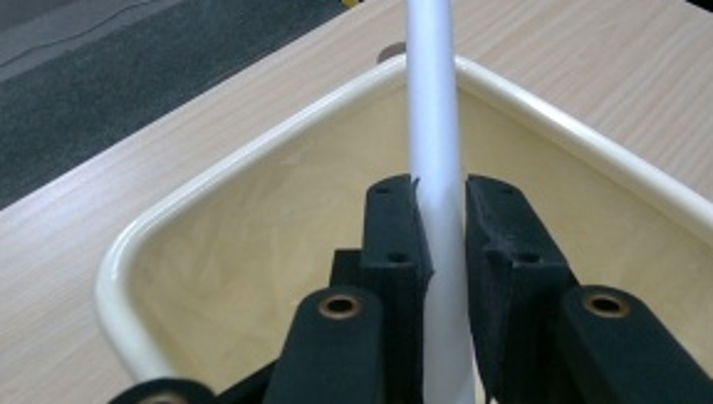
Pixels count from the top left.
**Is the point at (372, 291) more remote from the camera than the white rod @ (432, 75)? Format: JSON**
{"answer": false}

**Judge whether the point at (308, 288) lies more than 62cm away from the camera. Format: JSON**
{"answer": false}

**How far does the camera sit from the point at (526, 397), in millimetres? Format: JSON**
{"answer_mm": 78}

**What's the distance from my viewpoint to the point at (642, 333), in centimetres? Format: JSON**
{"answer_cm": 6.2}

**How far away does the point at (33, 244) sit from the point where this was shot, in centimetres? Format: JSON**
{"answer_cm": 34.2}

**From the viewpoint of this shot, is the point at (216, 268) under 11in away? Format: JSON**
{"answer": true}

